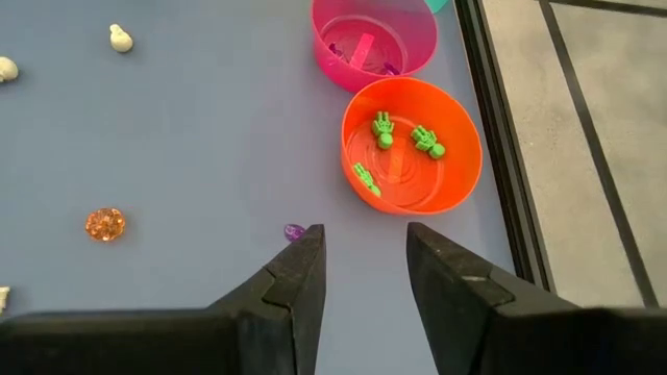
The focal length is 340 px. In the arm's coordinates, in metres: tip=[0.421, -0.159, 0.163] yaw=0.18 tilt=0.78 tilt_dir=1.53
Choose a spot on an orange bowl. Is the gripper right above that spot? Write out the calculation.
Orange bowl: pixel (424, 185)
Spot straight below the gripper: (302, 291)
Gap right in the picture: about 0.106 m
Gap up in the picture: about 0.091 m
Picture right, in the arm's axes = (cos(yaw), sin(yaw)) = (cos(0.18), sin(0.18)) = (0.984, 0.179)
Picture up, in the arm's axes = (-sin(yaw), cos(yaw)) = (-0.179, 0.984)
Move = gap right * picture right + gap up * picture up = 0.106 * (0.984, 0.179) + 0.091 * (-0.179, 0.984) = (0.088, 0.109) m
Target = tip + move = (0.421, -0.159) + (0.088, 0.109) = (0.509, -0.050) m
Length of the move = sqrt(0.088^2 + 0.109^2) = 0.140 m
Lined up (within 0.02 m)? 0.140 >= 0.02, so no
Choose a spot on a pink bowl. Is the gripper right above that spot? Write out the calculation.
Pink bowl: pixel (376, 34)
Spot straight below the gripper: (302, 291)
Gap right in the picture: about 0.066 m
Gap up in the picture: about 0.252 m
Picture right, in the arm's axes = (cos(yaw), sin(yaw)) = (cos(0.18), sin(0.18)) = (0.984, 0.179)
Picture up, in the arm's axes = (-sin(yaw), cos(yaw)) = (-0.179, 0.984)
Move = gap right * picture right + gap up * picture up = 0.066 * (0.984, 0.179) + 0.252 * (-0.179, 0.984) = (0.020, 0.260) m
Target = tip + move = (0.421, -0.159) + (0.020, 0.260) = (0.441, 0.101) m
Length of the move = sqrt(0.020^2 + 0.260^2) = 0.261 m
Lined up (within 0.02 m)? 0.261 >= 0.02, so no
